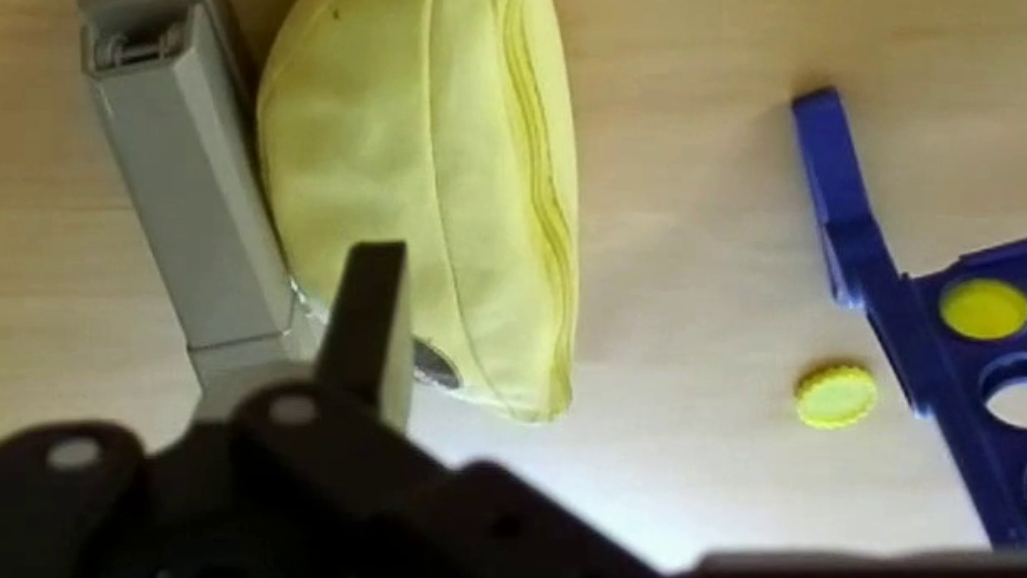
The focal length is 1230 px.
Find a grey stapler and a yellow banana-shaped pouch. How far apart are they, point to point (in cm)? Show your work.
Grey stapler: pixel (190, 156), depth ≈ 32.6 cm
Yellow banana-shaped pouch: pixel (424, 126), depth ≈ 32.6 cm
Difference across the image ≈ 6.3 cm
Depth difference = 32.6 − 32.6 = 0.0 cm
Distance = √(difference across the image² + depth difference²) = √(6.3² + 0.0²) = 6.3 cm
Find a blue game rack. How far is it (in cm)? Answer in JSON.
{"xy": [895, 324], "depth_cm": 36.4}
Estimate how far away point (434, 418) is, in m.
0.473
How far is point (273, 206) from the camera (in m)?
0.352
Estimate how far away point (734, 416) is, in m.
0.492
